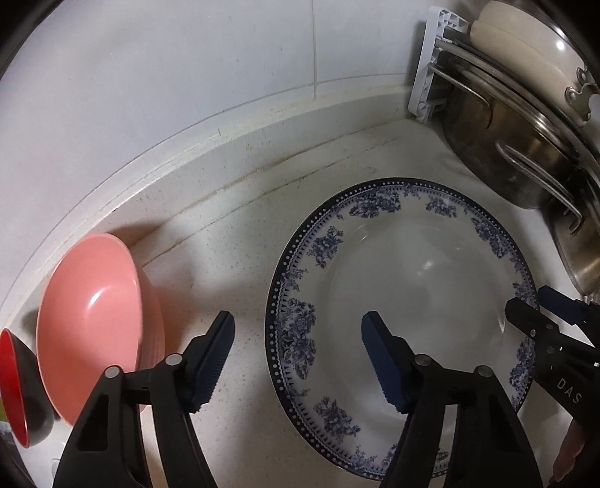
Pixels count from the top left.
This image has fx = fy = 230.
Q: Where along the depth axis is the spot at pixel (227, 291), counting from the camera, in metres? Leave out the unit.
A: 0.145
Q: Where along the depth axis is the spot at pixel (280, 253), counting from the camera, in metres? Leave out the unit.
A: 0.155
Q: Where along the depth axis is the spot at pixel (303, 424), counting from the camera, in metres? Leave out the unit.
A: 0.094
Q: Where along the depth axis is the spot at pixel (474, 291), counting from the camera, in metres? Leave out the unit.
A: 0.130
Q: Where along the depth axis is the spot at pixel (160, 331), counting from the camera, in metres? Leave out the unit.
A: 0.103
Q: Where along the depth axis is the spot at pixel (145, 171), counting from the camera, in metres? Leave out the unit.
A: 0.138
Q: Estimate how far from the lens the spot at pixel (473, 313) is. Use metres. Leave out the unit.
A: 0.123
